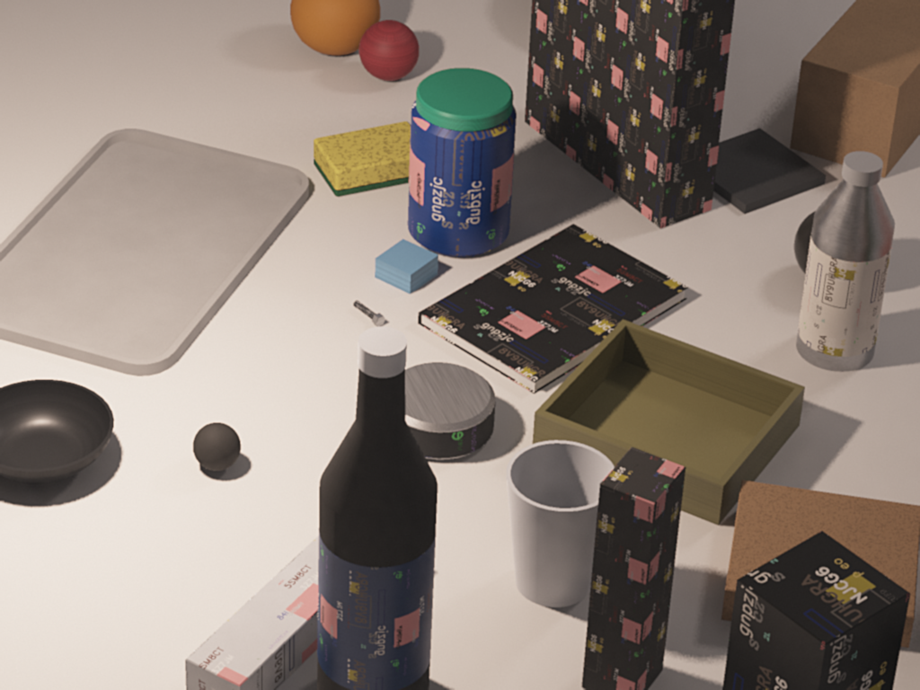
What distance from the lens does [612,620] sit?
70.87 inches

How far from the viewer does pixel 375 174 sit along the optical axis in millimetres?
2326

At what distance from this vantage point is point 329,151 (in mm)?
2333

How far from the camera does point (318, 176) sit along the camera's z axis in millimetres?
2350

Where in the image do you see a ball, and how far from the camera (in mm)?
[389,50], 2446 mm

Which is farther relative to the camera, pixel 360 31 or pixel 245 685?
pixel 360 31

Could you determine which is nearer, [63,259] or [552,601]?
[552,601]

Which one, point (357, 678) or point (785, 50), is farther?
point (785, 50)

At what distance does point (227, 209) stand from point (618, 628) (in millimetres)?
657

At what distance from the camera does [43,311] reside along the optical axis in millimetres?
2170

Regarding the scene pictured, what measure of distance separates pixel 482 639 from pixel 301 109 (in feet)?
2.334

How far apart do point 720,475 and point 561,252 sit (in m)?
0.299

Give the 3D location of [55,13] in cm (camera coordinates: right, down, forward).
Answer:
(-38.3, -31.4, 255.8)

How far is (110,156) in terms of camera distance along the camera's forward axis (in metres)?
2.357

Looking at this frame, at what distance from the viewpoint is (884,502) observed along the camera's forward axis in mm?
1976

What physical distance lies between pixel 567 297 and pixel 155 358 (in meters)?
0.340

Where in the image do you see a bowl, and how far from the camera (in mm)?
(50, 429), 2047 mm

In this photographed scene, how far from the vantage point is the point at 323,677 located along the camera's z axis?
1.799m

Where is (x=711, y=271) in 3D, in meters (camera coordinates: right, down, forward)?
(0.210, -0.061, 2.257)
